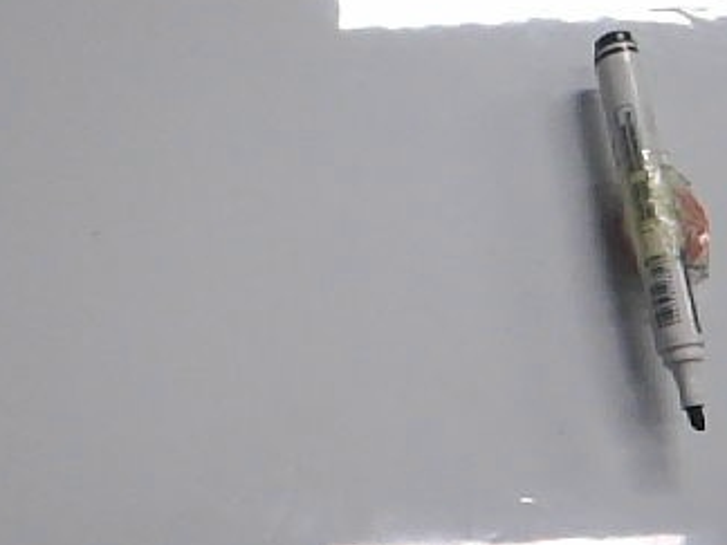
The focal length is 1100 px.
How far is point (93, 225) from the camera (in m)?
0.362
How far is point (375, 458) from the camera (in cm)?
35.2
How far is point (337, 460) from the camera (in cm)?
35.1
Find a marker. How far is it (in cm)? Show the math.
Location: (651, 205)
Edge pixels: (609, 35), (704, 427)
Size in the image = √((704 − 609)² + (427 − 35)²) = 403 px
True size ≈ 13.7 cm
Depth = focal length × true size ÷ size in the image = 1100 × 13.7 ÷ 403 = 37.4 cm
